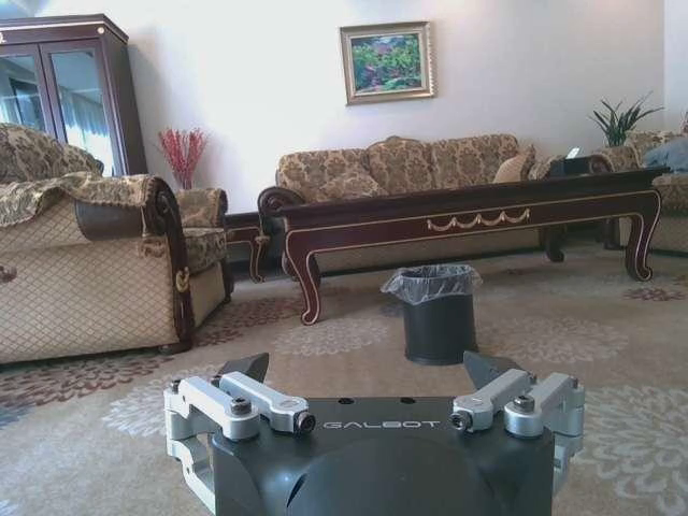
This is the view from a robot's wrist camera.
(1) Does the gap between the lens and the spot at 412,234 exceed 3 ft?
Solution: yes
(2) Which object lies further away from the lens, the spot at 655,246 or the bin near 435,312? Answer in a sentence.
Solution: The spot at 655,246 is more distant.
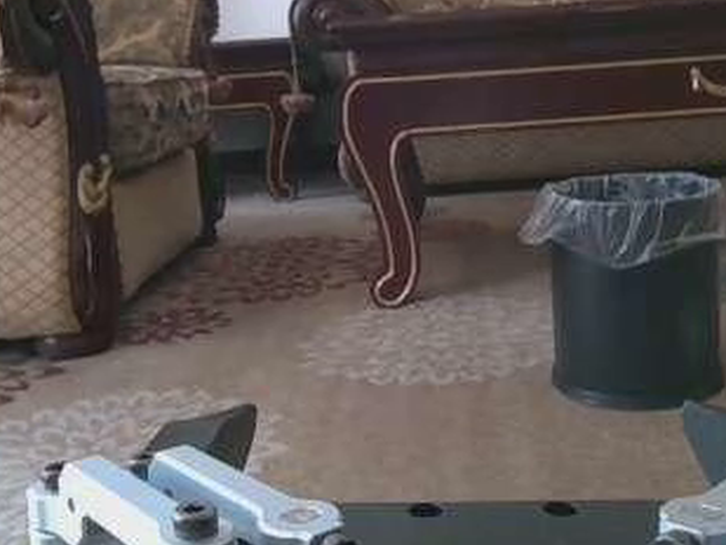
(3) Does the gap between the lens and the bin near 633,290 exceed 8 ft?
Solution: no
(4) Which object lies further away from the lens, the spot at 525,128 or the spot at 167,139? Answer in a sentence.
Solution: The spot at 167,139 is more distant.
